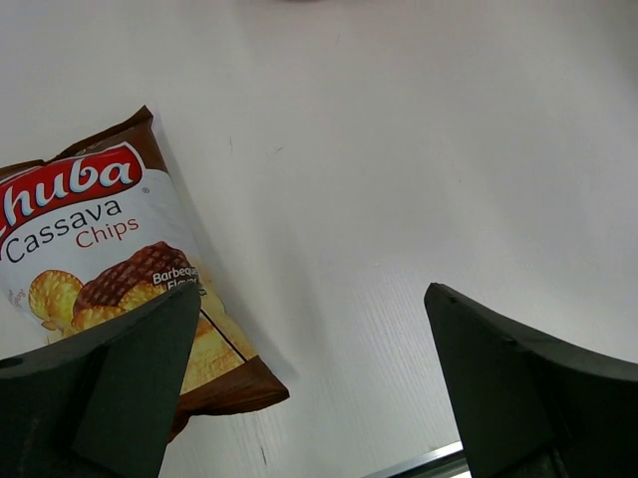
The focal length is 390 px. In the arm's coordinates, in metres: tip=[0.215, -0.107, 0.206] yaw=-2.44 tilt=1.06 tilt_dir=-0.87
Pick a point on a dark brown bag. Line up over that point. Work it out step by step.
Dark brown bag: pixel (110, 269)
Spot straight below the gripper: (315, 306)
Gap right in the image ≈ -0.142 m
Gap up in the image ≈ 0.022 m
Image right, in the arm's axes = (cos(yaw), sin(yaw)) = (cos(-2.44), sin(-2.44)) = (-0.764, -0.645)
Image up, in the arm's axes = (-sin(yaw), cos(yaw)) = (0.645, -0.764)
Move = gap right × image right + gap up × image up = -0.142 × (-0.764, -0.645) + 0.022 × (0.645, -0.764) = (0.123, 0.075) m
Goal = tip + move = (0.215, -0.107) + (0.123, 0.075) = (0.338, -0.032) m
Length of the move = √(0.123² + 0.075²) = 0.144 m
Lined up to begin with (within 0.02 m)? 0.144 ≥ 0.02, so no
